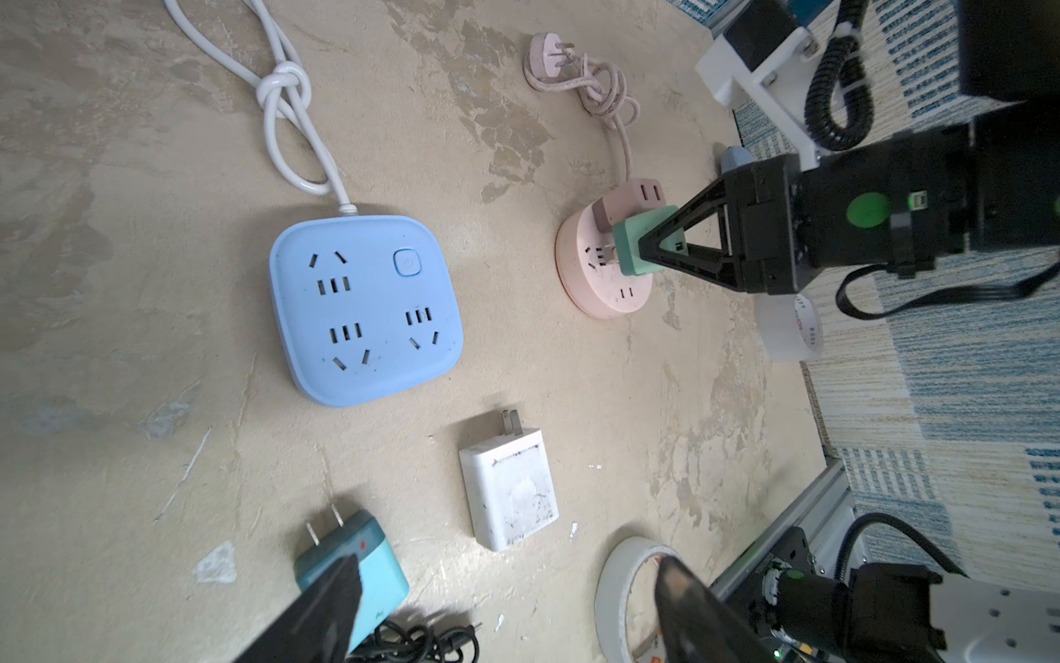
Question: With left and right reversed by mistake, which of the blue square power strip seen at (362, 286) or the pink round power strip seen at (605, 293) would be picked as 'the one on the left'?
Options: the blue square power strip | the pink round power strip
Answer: the pink round power strip

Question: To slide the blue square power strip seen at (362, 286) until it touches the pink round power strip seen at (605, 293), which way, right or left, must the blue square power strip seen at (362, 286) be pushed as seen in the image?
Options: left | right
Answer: right

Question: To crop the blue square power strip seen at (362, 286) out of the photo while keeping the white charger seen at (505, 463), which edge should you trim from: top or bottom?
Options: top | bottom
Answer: top

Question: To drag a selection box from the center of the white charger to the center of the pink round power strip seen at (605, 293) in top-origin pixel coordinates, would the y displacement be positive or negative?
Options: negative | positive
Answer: negative

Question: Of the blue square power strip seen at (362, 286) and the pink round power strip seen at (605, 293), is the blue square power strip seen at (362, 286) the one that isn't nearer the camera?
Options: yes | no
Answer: no

